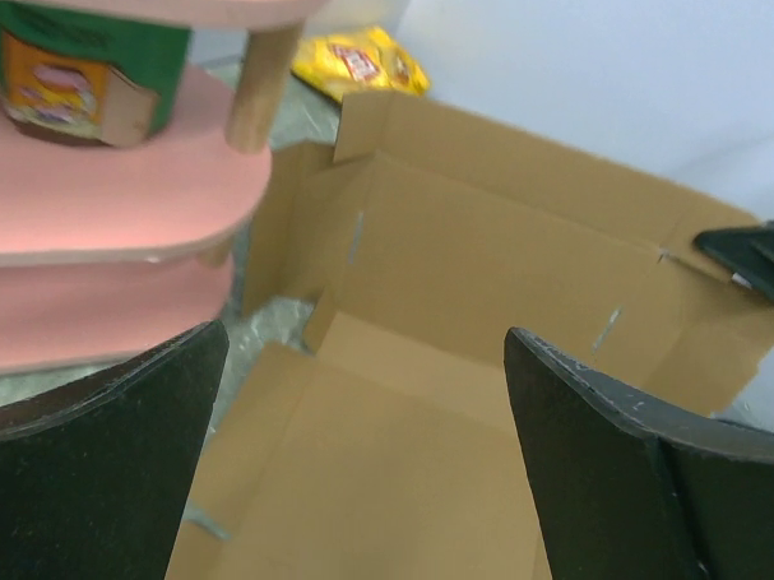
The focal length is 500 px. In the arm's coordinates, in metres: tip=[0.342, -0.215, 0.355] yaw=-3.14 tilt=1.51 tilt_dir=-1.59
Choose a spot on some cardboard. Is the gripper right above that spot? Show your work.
Cardboard: at (362, 459)
Spot straight below the gripper: (210, 520)
Offset right in the image: about 0.126 m
Offset up in the image: about 0.064 m
Image right, in the arm's axes = (cos(yaw), sin(yaw)) = (cos(-3.14), sin(-3.14)) = (-1.000, -0.002)
Image up, in the arm's axes = (-sin(yaw), cos(yaw)) = (0.002, -1.000)
Move = offset right * image right + offset up * image up = 0.126 * (-1.000, -0.002) + 0.064 * (0.002, -1.000) = (-0.126, -0.064) m
Goal = tip + move = (0.342, -0.215) + (-0.126, -0.064) = (0.216, -0.279) m
Distance to move = sqrt((-0.126)^2 + (-0.064)^2) = 0.141 m
Lined up (within 0.02 m)? 0.141 >= 0.02, so no
